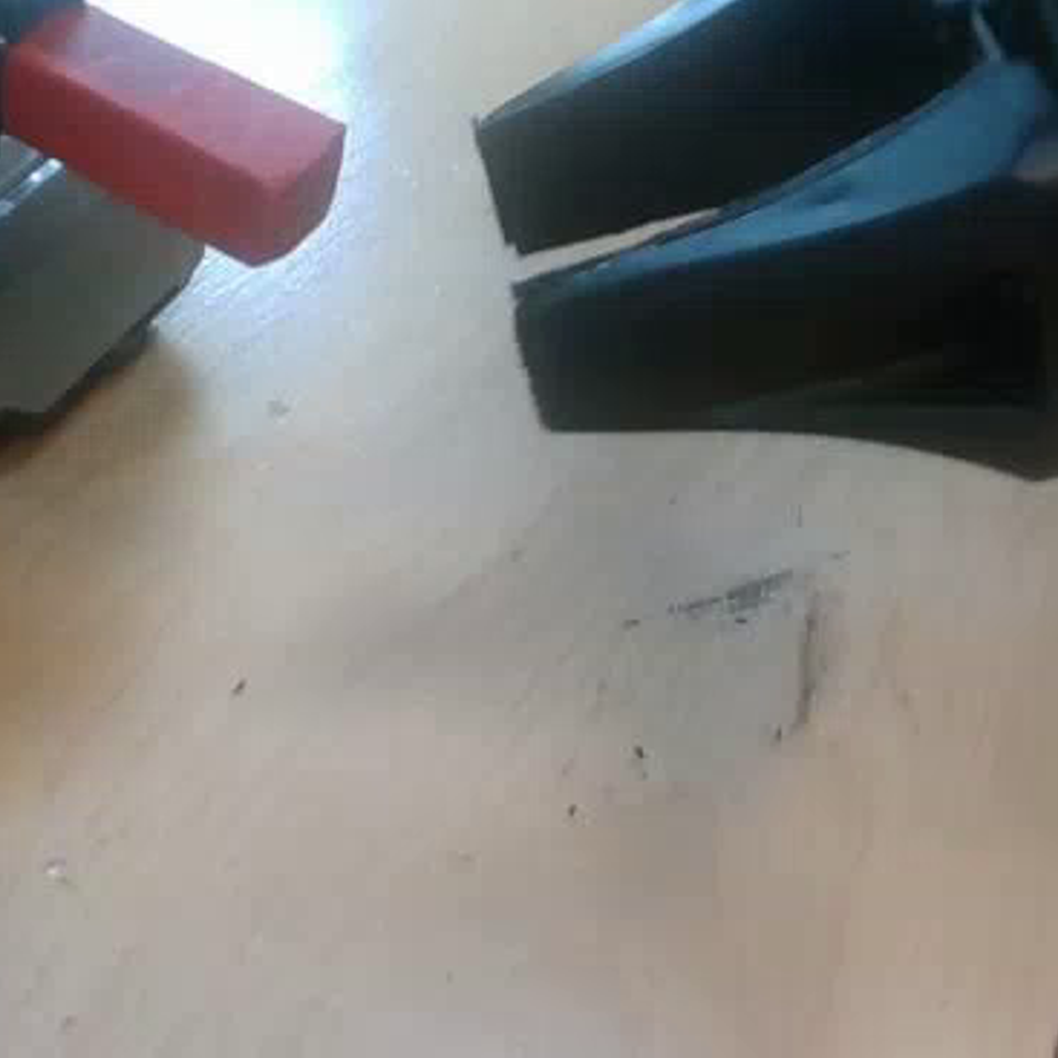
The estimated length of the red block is 5.1 centimetres.
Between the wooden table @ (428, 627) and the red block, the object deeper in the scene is the wooden table.
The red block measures 2.4 centimetres across.
